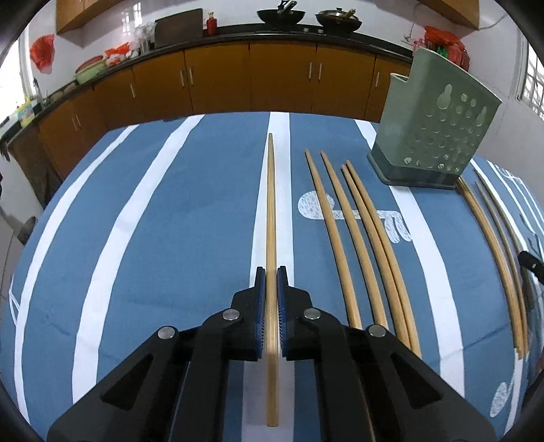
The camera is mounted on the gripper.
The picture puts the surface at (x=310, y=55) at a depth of 905 mm.
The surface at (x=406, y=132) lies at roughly 147 mm from the camera.
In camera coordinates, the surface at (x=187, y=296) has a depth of 121 mm.
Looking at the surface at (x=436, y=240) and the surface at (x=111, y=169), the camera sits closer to the surface at (x=436, y=240).
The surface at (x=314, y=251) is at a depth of 144 mm.
